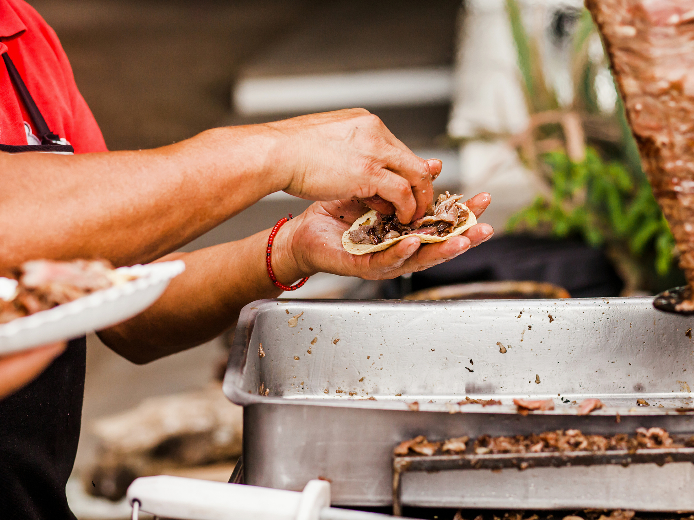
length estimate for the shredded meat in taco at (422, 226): 12.6cm
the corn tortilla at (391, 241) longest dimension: 13.6cm
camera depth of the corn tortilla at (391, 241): 91.5cm
